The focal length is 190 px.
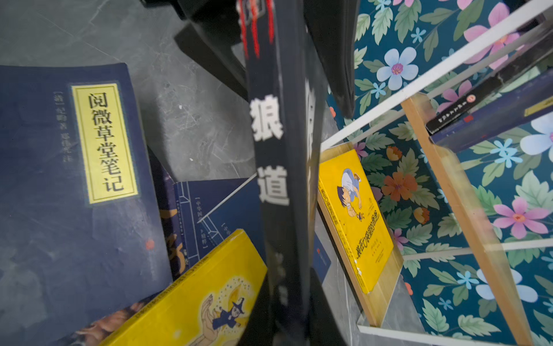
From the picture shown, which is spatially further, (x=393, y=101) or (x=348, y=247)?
(x=348, y=247)

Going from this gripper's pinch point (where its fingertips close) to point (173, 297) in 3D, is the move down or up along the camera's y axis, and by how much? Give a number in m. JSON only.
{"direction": "down", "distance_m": 0.046}

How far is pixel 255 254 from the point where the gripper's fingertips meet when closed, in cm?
11.6

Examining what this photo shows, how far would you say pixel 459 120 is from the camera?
0.20 metres

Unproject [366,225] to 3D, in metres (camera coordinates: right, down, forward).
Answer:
(0.146, 0.104, 0.367)

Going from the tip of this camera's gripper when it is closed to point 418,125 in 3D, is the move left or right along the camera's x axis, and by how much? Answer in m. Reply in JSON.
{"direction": "right", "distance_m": 0.148}

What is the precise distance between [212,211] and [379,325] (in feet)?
1.05

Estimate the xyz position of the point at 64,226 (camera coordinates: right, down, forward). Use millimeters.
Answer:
(-158, 39, 137)

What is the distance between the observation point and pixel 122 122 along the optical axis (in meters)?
0.17

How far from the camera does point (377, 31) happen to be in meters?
0.48

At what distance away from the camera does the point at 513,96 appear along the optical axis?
171 mm

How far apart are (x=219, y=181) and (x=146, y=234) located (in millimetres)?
87

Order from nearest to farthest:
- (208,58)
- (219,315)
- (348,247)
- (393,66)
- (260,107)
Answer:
(260,107), (208,58), (219,315), (348,247), (393,66)

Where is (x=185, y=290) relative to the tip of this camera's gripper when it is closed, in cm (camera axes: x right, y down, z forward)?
(-8.4, 4.5, 6.5)

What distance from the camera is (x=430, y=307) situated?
50.6cm

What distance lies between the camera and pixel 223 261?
0.597 feet

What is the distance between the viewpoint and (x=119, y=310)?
150 millimetres

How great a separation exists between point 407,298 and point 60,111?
66.3 cm

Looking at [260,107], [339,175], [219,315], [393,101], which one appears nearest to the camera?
[260,107]

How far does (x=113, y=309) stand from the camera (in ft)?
0.46

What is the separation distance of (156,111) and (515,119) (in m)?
0.43

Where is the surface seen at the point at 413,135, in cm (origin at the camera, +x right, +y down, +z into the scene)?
(29.9, -6.9, 47.2)

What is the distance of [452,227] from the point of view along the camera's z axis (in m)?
0.45

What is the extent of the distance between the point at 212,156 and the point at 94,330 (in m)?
0.18

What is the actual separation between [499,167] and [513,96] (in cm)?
31.6

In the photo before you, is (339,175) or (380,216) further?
(380,216)

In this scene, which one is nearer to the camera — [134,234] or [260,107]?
[260,107]
